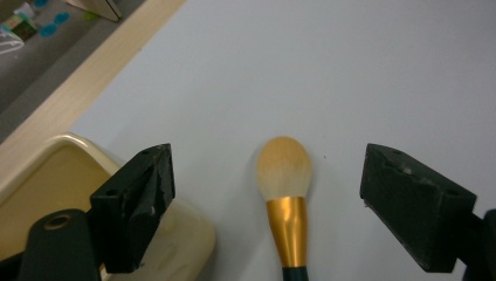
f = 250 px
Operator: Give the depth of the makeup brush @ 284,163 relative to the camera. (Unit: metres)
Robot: 0.188 metres
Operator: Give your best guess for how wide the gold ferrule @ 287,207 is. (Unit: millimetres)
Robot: 23 millimetres
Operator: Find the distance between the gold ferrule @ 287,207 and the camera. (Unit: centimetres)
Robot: 17.9 centimetres
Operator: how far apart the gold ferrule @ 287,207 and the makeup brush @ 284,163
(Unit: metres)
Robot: 0.032 metres
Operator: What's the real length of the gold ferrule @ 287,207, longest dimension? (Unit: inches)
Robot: 1.8 inches
